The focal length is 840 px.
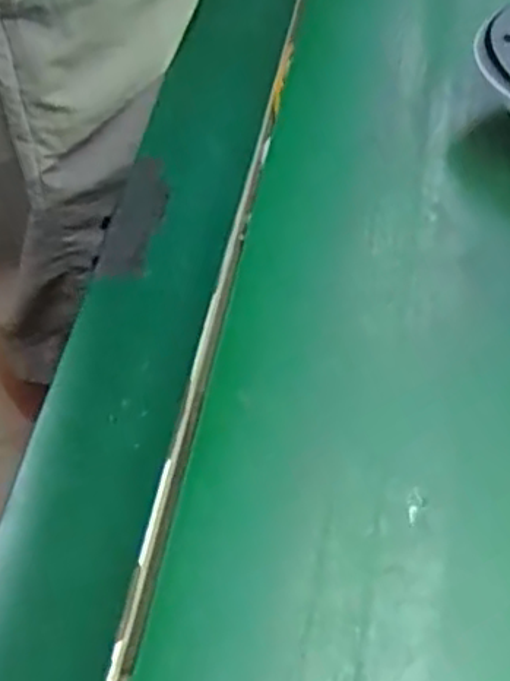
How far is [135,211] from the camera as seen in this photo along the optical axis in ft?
1.175

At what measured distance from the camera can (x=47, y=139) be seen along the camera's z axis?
0.443m

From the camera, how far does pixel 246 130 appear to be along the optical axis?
378 millimetres

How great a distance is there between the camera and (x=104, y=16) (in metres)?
0.401

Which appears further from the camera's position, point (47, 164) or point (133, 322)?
point (47, 164)

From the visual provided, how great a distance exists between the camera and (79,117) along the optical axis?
0.432 m

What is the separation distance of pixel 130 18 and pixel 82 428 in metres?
0.216

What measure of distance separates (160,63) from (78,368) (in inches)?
7.28

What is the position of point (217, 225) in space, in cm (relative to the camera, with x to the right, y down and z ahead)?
(-1.6, -4.8, 35.3)

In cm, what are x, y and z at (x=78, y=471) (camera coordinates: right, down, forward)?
(-6.0, 4.5, 29.0)

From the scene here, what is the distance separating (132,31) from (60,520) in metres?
0.247

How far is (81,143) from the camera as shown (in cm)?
44.0

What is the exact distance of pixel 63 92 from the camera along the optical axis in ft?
1.397

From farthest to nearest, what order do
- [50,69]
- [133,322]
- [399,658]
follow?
[50,69] → [133,322] → [399,658]

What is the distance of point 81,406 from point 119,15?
20.5 cm

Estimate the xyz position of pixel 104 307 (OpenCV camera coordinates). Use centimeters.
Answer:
(-5.9, -1.3, 33.5)

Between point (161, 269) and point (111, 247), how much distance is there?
2.6cm

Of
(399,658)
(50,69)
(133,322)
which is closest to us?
(399,658)

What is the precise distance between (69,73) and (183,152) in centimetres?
9.3

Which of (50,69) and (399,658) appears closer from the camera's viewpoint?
(399,658)

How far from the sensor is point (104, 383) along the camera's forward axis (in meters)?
0.309

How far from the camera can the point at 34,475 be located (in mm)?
288
